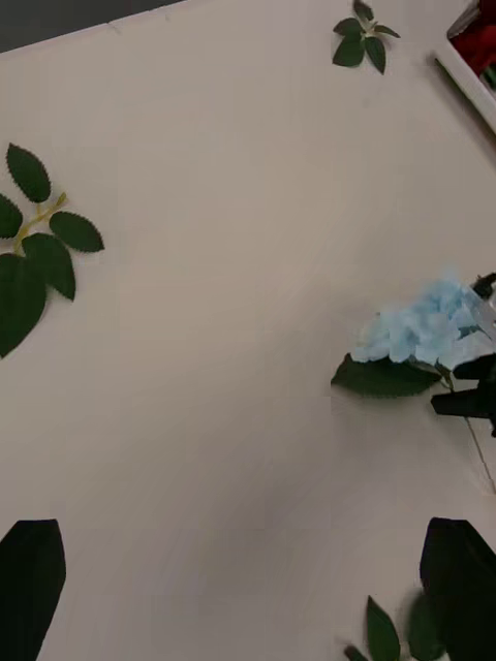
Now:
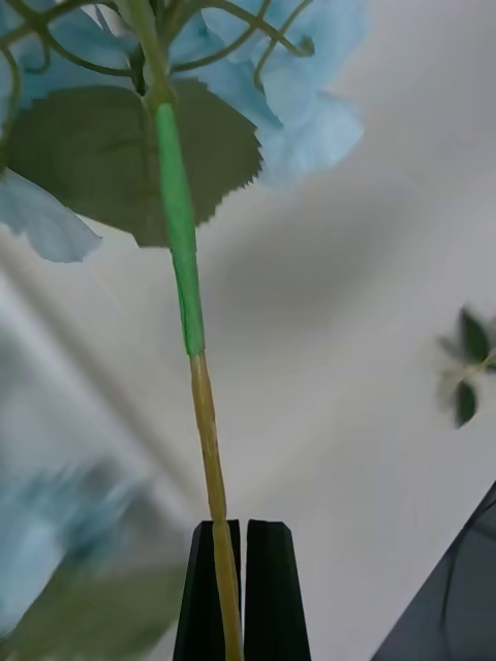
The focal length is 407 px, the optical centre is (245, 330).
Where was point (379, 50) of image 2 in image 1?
[276, 320]
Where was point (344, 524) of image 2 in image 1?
out of view
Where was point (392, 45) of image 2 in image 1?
[288, 315]
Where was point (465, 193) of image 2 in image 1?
[363, 464]
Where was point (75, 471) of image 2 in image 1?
out of view
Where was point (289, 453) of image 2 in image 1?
out of view
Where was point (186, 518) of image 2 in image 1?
out of view
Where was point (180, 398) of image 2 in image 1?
out of view
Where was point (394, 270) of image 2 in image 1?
[291, 569]
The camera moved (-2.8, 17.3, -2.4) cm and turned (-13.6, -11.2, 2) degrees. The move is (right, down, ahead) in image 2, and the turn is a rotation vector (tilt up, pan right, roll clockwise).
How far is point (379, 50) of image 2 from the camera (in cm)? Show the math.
In image 1: (276, 320)
Lens distortion: too large to triangulate
Depth by eye ≈ 39.7 cm
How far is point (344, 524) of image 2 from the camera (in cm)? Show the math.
In image 1: out of view, so can't triangulate
Depth by eye ≈ 36.0 cm
